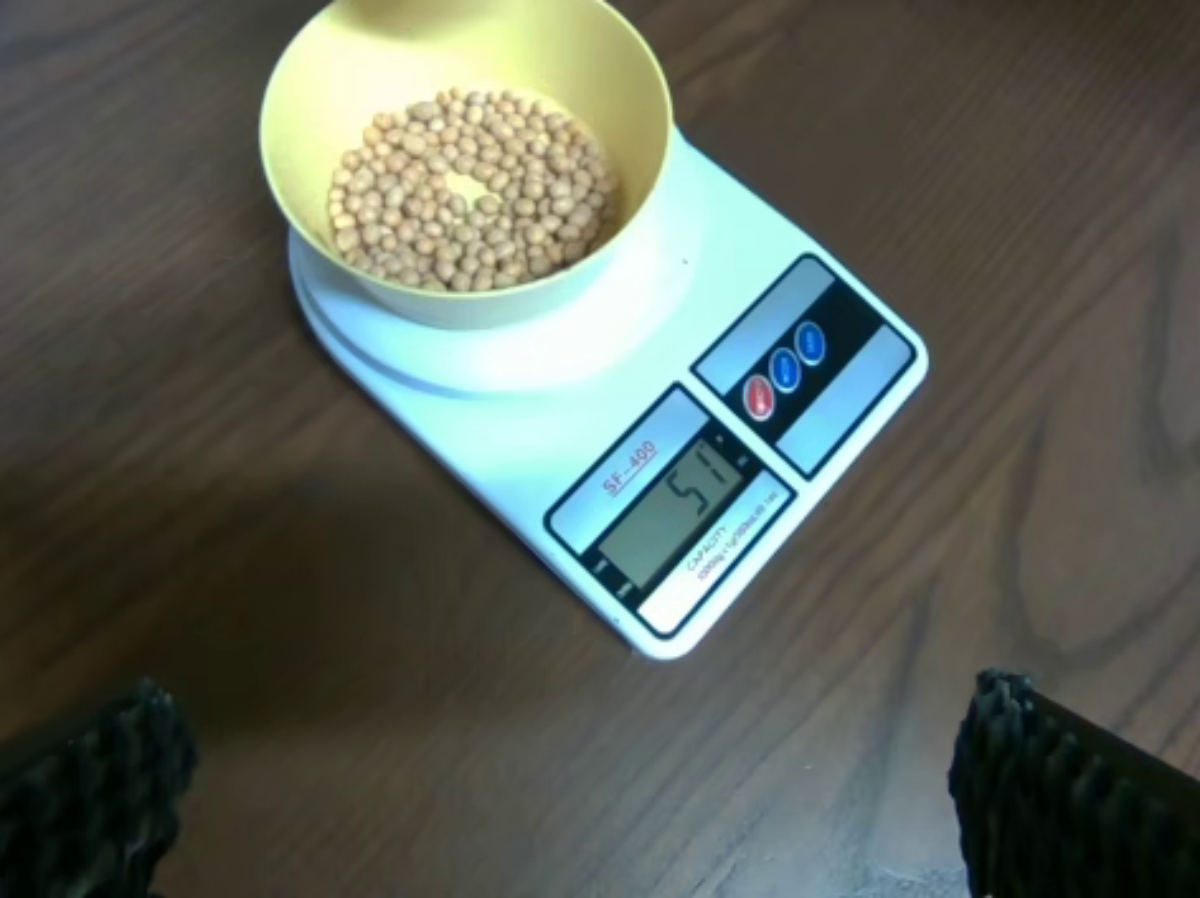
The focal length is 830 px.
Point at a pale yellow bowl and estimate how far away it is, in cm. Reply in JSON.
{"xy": [407, 39], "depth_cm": 27.1}
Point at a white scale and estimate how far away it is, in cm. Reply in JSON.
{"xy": [650, 419], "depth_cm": 27.4}
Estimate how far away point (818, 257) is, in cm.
30.1
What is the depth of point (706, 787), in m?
0.252
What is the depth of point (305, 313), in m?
0.303
